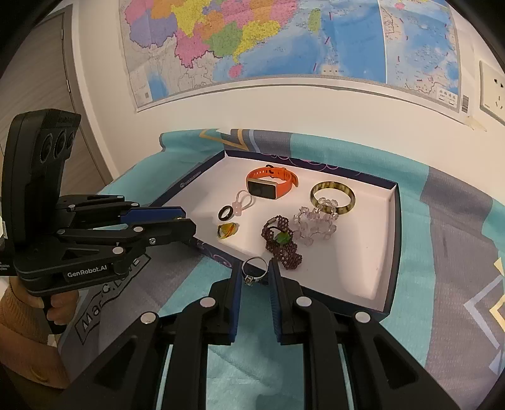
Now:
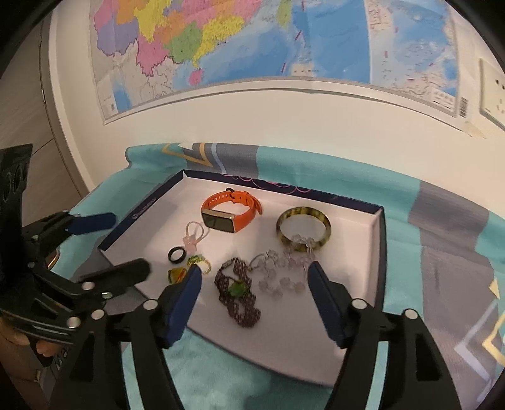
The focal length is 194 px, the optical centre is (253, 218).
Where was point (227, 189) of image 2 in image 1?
[267, 166]
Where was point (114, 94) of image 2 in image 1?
[149, 83]
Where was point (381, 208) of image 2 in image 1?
[396, 184]
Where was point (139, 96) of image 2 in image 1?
[177, 85]
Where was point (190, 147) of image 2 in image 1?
[228, 133]
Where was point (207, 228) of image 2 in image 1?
[252, 196]
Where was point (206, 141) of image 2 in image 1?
[243, 128]
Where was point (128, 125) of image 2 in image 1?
[163, 112]
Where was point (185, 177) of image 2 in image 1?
[226, 156]
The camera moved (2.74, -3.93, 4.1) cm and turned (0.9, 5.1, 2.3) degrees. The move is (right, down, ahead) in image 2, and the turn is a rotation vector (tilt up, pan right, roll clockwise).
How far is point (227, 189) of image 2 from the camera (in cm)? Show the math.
In image 1: (267, 166)
Lens distortion: small
Without the rotation = (267, 166) rotated by (-0.9, -5.1, -2.3) degrees = (248, 169)
Shift in x = 248 − 227 = 21 px
Pixels from centre = 248 − 253 = -5 px
Depth = (focal length × move right − pixels from centre × move ahead) / shift = (194 × 2.74 − (-5) × 4.1) / 21 = (531.56 − (-20.5)) / 21 = 552.06 / 21 = 26.3 cm
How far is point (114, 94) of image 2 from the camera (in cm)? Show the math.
In image 1: (149, 83)
Lens distortion: too large to triangulate
Depth ≈ 37.2 cm
